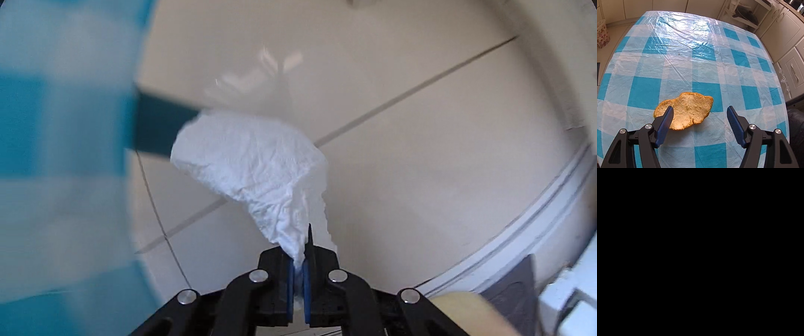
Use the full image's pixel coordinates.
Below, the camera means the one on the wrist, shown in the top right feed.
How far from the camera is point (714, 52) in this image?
0.722 ft

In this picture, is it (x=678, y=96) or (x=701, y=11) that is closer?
(x=678, y=96)

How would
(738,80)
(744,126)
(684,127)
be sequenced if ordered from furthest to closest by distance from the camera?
(738,80) → (684,127) → (744,126)

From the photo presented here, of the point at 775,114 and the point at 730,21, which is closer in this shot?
the point at 775,114

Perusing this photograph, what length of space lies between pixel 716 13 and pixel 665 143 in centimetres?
113.1

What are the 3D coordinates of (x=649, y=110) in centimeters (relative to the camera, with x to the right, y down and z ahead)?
(-7.8, 4.1, 12.9)

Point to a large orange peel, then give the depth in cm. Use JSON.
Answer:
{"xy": [687, 110], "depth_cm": 13.2}

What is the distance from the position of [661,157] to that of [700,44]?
0.244 m

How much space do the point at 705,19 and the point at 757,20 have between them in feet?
2.761

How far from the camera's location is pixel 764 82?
0.229 metres

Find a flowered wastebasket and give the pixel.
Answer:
[600,33]

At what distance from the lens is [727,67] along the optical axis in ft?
0.691

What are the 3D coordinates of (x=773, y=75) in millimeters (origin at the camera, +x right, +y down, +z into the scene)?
(248, -28, 258)

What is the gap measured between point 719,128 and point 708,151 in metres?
0.044

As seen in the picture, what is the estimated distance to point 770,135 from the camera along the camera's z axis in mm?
63

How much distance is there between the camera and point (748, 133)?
7.0 cm

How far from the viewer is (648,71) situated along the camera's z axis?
0.155 metres

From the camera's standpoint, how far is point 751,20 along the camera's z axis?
2.298 ft

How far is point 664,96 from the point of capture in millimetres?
146
